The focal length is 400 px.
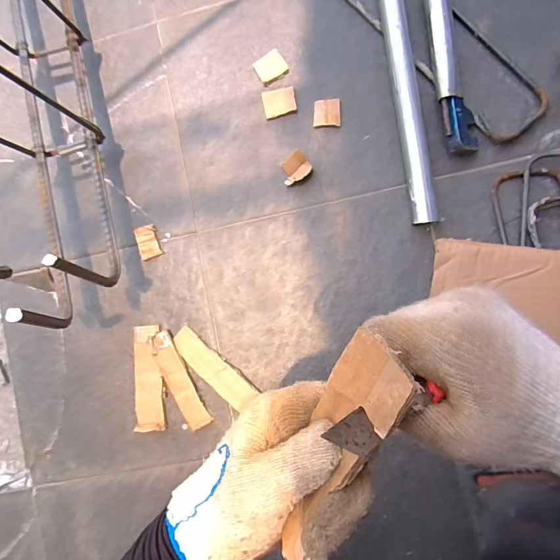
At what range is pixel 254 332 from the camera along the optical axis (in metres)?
0.53

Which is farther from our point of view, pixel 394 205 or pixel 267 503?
pixel 394 205

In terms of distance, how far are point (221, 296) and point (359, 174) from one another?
0.24 metres

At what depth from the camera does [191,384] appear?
51.8 cm

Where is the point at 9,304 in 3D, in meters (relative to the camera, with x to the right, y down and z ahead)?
(-0.384, 0.035, 0.564)

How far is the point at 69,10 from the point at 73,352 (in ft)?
1.51

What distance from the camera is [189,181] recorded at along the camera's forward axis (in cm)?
53.8

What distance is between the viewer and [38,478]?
0.55 meters

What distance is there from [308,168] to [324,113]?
7.8 cm

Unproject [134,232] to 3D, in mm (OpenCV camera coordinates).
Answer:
(-196, -64, 536)

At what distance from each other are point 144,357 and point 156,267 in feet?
0.39

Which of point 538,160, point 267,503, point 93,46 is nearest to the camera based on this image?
point 267,503

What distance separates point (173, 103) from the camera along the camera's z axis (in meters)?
0.55

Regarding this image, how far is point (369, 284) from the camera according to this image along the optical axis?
50.6 centimetres

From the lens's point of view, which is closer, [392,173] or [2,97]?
[392,173]

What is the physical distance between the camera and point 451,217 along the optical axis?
0.49m

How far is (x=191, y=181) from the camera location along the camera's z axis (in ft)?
1.76

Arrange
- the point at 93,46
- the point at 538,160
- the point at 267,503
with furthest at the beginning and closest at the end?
1. the point at 93,46
2. the point at 538,160
3. the point at 267,503

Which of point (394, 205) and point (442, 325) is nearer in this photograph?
point (442, 325)

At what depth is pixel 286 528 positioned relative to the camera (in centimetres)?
22.5

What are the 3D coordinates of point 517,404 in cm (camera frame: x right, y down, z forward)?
(11.5, 6.1, 19.3)

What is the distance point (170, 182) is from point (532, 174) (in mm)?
462

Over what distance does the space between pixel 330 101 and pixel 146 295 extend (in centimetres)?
35.0
